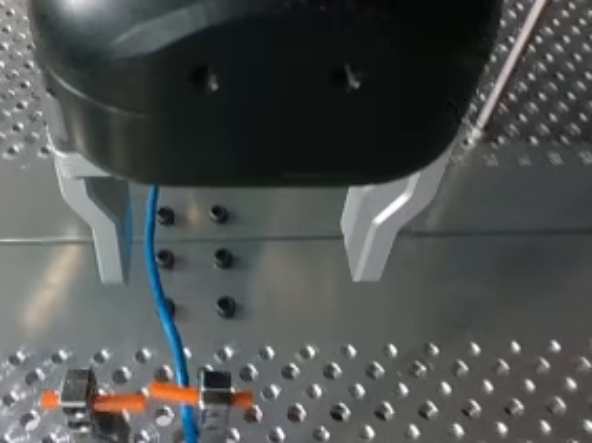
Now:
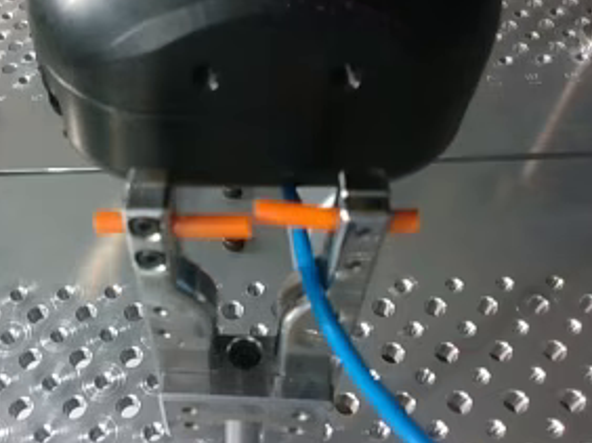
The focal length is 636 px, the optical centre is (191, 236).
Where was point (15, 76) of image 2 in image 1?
out of view
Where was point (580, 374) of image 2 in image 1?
[447, 431]
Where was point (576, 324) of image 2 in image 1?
[446, 387]
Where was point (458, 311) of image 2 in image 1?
[350, 376]
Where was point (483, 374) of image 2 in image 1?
[369, 432]
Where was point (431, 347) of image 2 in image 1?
[327, 407]
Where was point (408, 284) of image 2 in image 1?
[311, 351]
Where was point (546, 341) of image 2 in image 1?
[422, 402]
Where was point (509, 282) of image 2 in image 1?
[393, 349]
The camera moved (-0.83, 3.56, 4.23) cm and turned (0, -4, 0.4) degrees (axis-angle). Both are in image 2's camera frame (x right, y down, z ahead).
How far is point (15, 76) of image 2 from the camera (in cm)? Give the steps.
In image 1: out of view, so can't triangulate
Estimated depth ≈ 35.5 cm
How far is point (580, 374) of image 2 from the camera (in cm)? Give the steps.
In image 1: (447, 431)
Lens distortion: small
Without the rotation = (447, 431) rotated by (0, 4, -0.4) degrees = (502, 435)
Shift in x = 502 - 580 = -78 px
Pixels from centre = 502 - 191 = 311 px
Depth = (focal length · move right - pixels from centre · move ahead) / shift = (636 · (-0.83) - 311 · 4.23) / (-78) = (-527.88 - 1315.53) / (-78) = -1843.41 / (-78) = 23.6 cm
